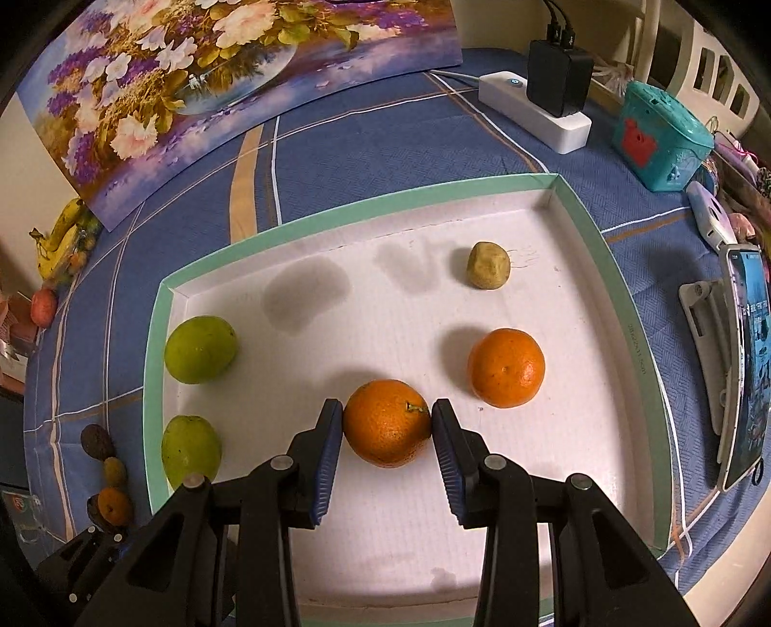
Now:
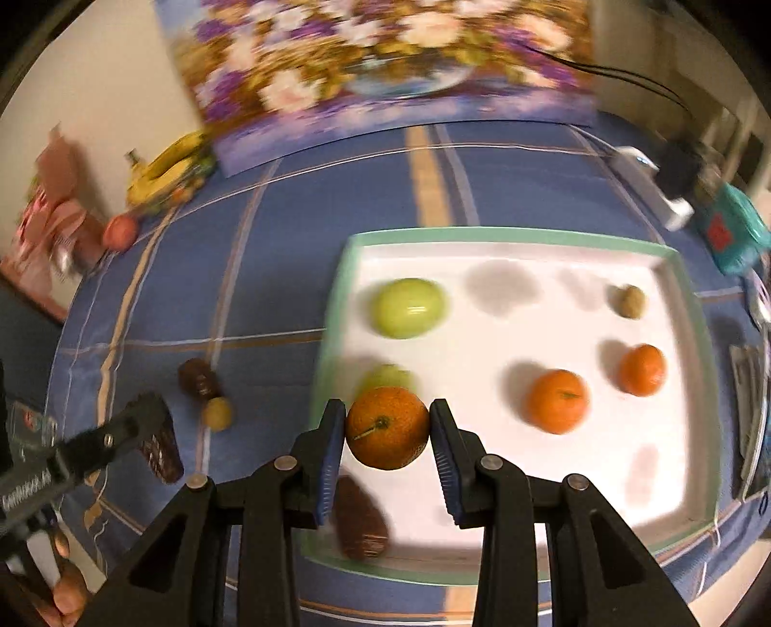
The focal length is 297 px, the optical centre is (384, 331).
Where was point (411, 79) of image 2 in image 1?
[237, 82]
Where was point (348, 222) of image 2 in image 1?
[178, 259]
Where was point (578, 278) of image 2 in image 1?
[407, 251]
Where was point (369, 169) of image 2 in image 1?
[201, 193]
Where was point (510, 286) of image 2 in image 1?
[312, 289]
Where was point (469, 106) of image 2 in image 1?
[304, 87]
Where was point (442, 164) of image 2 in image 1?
[260, 164]
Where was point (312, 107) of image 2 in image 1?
[156, 144]
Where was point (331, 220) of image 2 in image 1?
[166, 261]
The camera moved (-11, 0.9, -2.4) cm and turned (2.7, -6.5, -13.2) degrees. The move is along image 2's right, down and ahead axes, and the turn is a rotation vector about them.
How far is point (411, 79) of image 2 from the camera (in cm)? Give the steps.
Same point in image 1: (237, 82)
Lens distortion: too large to triangulate
Estimated depth ≈ 27.3 cm
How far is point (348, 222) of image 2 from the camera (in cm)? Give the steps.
Same point in image 1: (178, 259)
Lens distortion: too large to triangulate
Estimated depth ≈ 26.3 cm
